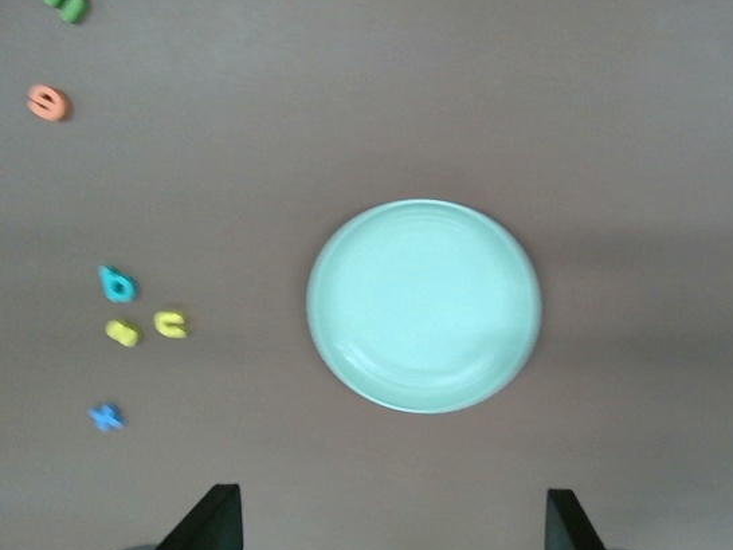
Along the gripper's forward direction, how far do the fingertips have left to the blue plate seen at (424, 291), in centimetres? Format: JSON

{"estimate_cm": 31.1}

